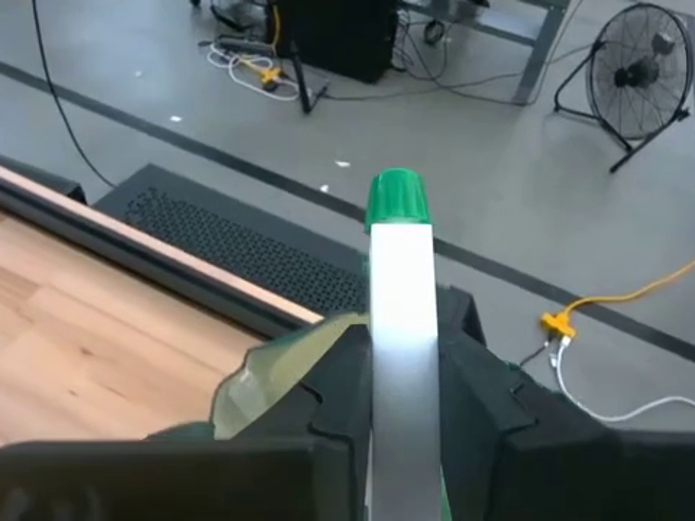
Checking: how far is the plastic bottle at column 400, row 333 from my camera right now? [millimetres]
about 96 mm
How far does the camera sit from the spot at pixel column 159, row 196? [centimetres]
about 66.3 cm
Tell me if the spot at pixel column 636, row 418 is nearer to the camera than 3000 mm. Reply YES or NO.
YES
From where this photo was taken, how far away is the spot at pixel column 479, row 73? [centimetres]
about 258.1 cm
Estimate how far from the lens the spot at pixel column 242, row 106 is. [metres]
about 2.135 m
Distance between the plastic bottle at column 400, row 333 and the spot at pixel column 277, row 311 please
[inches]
about 9.8 in
